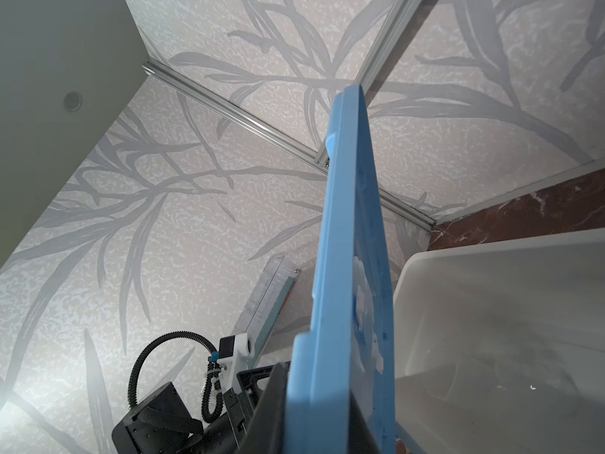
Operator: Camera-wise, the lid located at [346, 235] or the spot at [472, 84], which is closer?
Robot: lid located at [346, 235]
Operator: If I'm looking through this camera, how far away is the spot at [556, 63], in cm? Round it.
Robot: 35
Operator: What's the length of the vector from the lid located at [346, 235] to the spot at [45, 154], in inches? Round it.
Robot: 30
